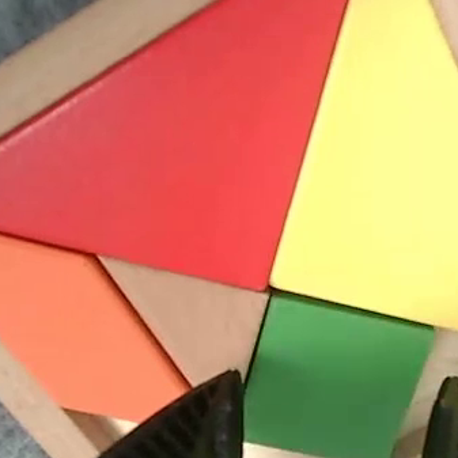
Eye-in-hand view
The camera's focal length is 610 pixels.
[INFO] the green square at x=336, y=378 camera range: 13.7 centimetres
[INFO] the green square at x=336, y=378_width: 3.7 centimetres
